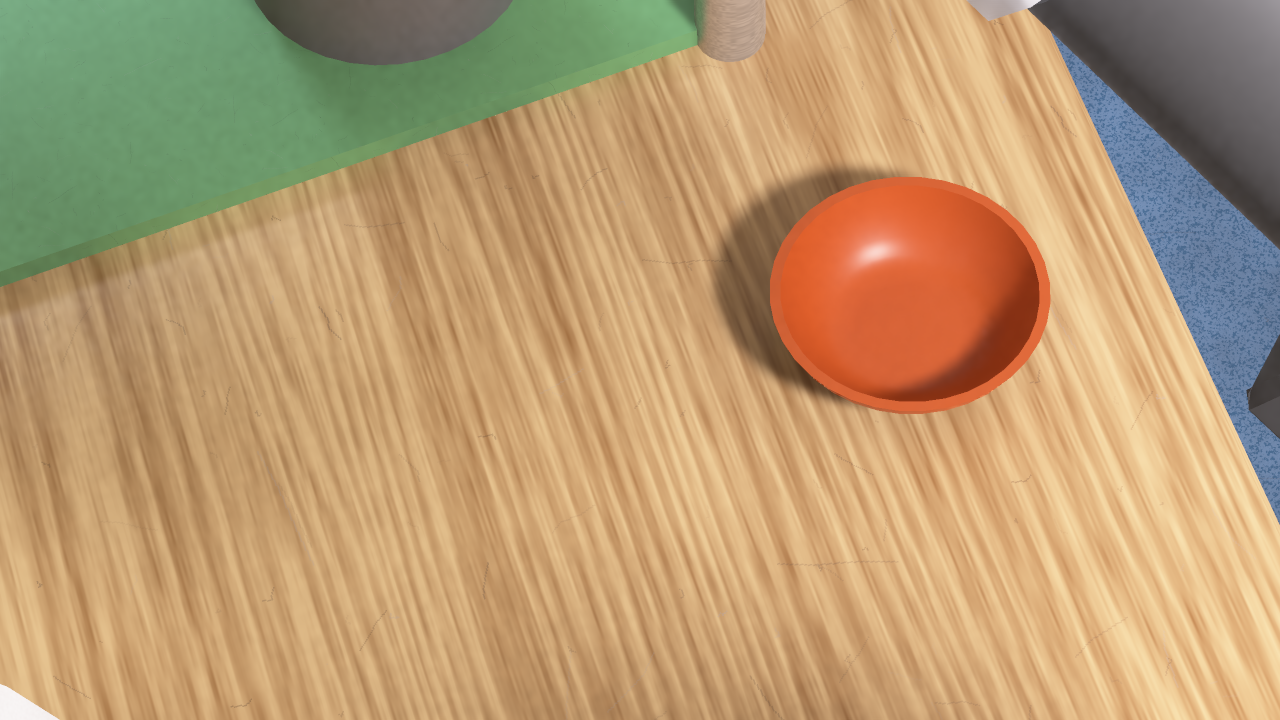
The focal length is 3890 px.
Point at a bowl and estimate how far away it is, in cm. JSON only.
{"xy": [910, 294], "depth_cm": 109.8}
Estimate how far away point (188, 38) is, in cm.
115.0
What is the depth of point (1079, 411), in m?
1.080
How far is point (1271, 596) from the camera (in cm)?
104.8
